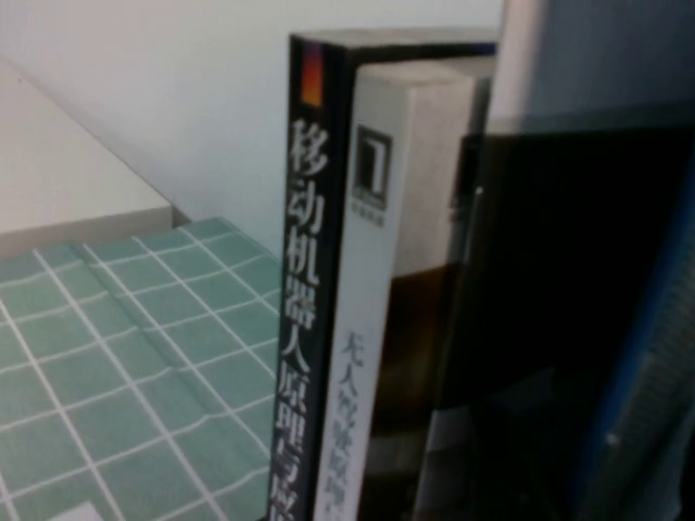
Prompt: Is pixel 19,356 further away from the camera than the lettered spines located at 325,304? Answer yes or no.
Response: Yes.

